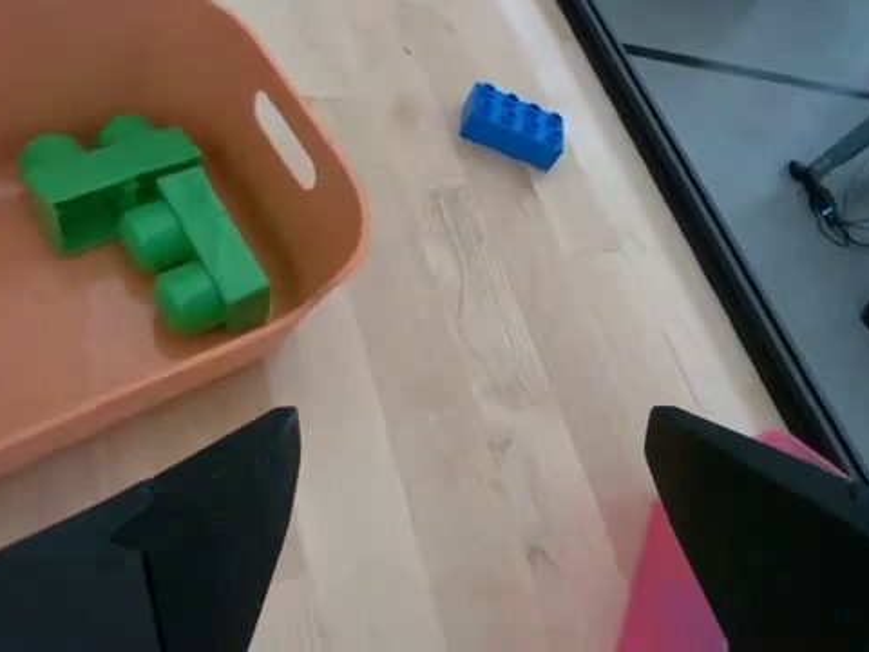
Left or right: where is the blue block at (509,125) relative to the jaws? right
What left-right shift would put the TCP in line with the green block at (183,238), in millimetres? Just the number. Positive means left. 103
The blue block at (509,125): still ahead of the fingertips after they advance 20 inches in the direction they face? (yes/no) No
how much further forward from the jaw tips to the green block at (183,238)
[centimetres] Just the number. 13.1
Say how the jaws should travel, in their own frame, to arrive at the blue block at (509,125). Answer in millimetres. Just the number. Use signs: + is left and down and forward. (-45, -46, 279)
